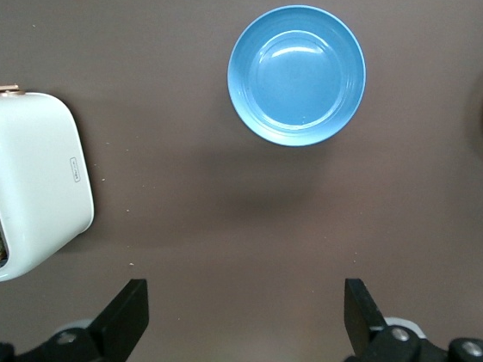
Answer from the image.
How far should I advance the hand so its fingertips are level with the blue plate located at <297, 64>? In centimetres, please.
Close to 34.6 cm.

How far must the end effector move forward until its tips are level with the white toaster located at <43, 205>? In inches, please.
About 10.3 in, forward only.

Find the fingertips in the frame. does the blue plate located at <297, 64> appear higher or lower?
In the frame, the blue plate located at <297, 64> appears higher than the fingertips.

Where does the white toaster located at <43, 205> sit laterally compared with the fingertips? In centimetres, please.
28.1 cm left.

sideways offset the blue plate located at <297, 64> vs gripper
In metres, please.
It comes to 0.052 m right.

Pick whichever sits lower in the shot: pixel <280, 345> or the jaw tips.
In the shot, pixel <280, 345> appears lower than the jaw tips.

